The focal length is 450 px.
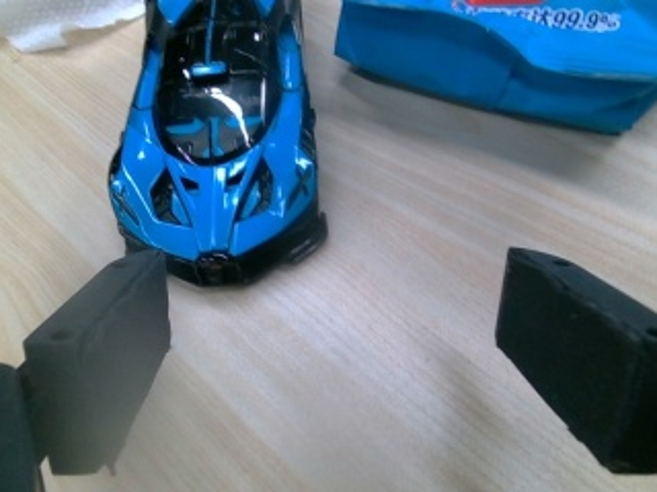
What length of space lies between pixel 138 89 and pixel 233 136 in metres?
0.047

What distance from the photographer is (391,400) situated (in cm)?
12.3

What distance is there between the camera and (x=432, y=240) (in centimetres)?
15.0

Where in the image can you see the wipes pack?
(526, 56)

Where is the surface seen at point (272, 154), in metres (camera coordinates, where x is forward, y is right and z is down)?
(0.140, -0.018, -0.029)

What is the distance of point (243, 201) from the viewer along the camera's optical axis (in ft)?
0.441

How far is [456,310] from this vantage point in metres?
0.137

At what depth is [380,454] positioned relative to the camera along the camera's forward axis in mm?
116

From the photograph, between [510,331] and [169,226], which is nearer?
[510,331]

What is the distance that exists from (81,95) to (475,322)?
0.632 ft

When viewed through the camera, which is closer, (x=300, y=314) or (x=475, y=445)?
(x=475, y=445)

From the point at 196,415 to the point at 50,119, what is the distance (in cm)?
15.1

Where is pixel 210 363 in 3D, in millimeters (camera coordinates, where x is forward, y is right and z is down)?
(129, -35, 35)

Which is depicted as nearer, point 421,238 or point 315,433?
point 315,433

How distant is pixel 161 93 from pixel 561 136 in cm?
14.7

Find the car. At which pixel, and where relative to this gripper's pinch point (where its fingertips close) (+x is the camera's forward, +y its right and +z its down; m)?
(216, 132), offset (0.032, -0.037, -0.046)

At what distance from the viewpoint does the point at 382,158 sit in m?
0.169

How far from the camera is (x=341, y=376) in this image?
12.7cm

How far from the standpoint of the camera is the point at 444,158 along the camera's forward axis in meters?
0.168
